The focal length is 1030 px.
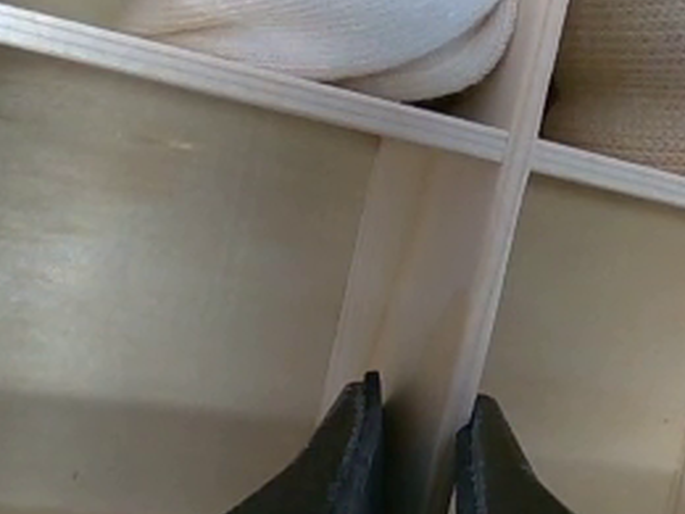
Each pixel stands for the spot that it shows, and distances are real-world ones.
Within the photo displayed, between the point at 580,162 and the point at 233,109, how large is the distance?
0.195 feet

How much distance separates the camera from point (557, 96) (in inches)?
6.13

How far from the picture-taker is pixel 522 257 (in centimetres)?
18.3

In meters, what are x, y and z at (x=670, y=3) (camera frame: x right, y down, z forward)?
(0.044, -0.034, 0.136)

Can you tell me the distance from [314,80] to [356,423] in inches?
1.66

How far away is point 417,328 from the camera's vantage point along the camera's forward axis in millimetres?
146

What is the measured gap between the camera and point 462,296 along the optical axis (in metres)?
0.13

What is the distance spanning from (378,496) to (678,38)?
3.07 inches

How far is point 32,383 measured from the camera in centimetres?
16.7

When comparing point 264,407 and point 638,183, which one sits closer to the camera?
point 638,183

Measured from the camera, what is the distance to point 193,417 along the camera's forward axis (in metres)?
0.17

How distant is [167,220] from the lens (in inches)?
6.55

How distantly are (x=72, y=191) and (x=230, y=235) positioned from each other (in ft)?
0.08

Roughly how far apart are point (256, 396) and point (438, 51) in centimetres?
7.2

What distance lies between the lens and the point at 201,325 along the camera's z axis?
171mm

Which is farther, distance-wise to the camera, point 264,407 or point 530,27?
point 264,407

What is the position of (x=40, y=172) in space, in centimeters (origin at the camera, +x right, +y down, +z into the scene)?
(-4.5, -1.2, 16.1)

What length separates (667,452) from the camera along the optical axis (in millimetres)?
197

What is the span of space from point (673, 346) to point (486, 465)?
97mm

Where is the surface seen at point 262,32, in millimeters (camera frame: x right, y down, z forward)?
(-9, -27, 127)
